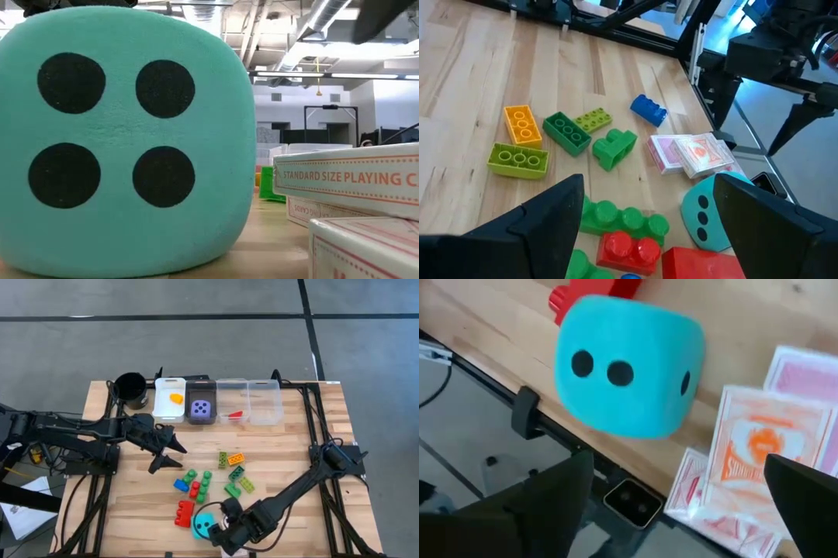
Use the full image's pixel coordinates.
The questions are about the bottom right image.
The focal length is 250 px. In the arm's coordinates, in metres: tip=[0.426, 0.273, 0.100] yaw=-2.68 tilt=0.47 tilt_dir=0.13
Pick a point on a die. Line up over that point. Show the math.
Die: pixel (629, 364)
Where the gripper would land: (716, 428)
Gap right in the image ≈ -0.039 m
Gap up in the image ≈ 0.042 m
Image right, in the arm's axes = (cos(yaw), sin(yaw)) = (cos(-2.68), sin(-2.68)) = (-0.895, -0.445)
Image up, in the arm's axes = (-sin(yaw), cos(yaw)) = (0.445, -0.895)
Move = gap right × image right + gap up × image up = -0.039 × (-0.895, -0.445) + 0.042 × (0.445, -0.895) = (0.054, -0.020) m
New position = tip + move = (0.426, 0.273) + (0.054, -0.020) = (0.480, 0.253) m
Length of the move = √(0.054² + (-0.020)²) = 0.058 m
Already lined up (within 0.02 m)? 0.058 ≥ 0.02, so no
